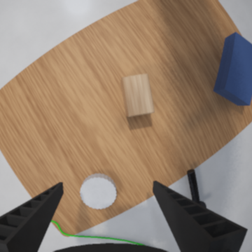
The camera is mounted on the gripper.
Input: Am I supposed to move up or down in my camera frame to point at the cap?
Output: Down.
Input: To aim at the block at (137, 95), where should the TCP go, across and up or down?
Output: Right: 1 inch; up: 3 inches.
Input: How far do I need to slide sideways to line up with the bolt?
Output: Right: 5 inches.
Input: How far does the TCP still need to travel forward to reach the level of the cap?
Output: 3 inches.
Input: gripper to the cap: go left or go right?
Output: Left.
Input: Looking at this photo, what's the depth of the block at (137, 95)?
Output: 7 inches.
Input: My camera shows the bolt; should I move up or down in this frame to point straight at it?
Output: Down.
